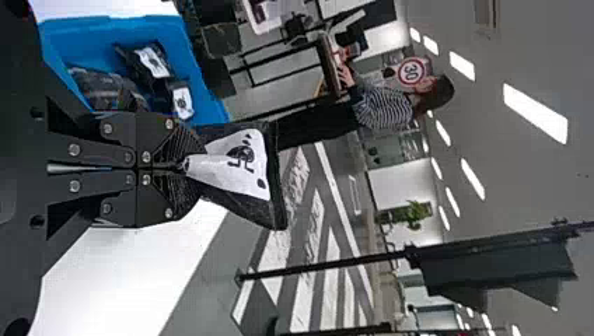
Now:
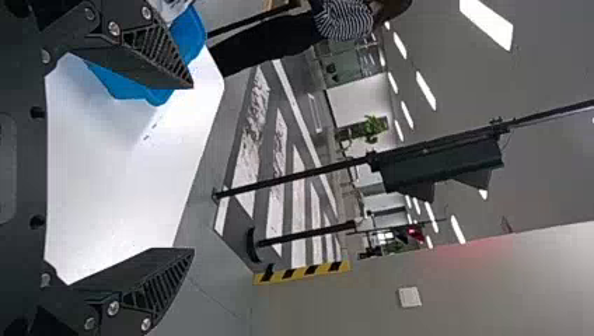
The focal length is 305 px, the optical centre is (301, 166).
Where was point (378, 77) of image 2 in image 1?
[422, 162]
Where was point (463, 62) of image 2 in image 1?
[512, 152]
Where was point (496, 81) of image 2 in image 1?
[554, 175]
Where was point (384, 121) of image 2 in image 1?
[428, 206]
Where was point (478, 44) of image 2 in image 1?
[528, 135]
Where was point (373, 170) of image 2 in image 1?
[412, 266]
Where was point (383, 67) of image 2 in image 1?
[426, 153]
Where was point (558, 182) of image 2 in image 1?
out of view
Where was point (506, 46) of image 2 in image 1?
[561, 140]
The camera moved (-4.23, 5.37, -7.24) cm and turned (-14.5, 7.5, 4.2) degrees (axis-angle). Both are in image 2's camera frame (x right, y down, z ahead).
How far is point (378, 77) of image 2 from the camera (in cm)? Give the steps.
Match in image 1: (422, 162)
Lens distortion: small
Corrected for the turn = (422, 162) rotated by (14.5, -7.5, -4.2) degrees = (378, 77)
Parallax in x = 378 - 378 = 0 px, too small to triangulate
Estimated depth ≈ 684.8 cm
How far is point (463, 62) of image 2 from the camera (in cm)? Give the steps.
Match in image 1: (512, 152)
Lens distortion: small
Corrected for the turn = (512, 152) rotated by (14.5, -7.5, -4.2) degrees = (462, 62)
Parallax in x = 462 - 463 = -1 px, too small to triangulate
Estimated depth ≈ 385.4 cm
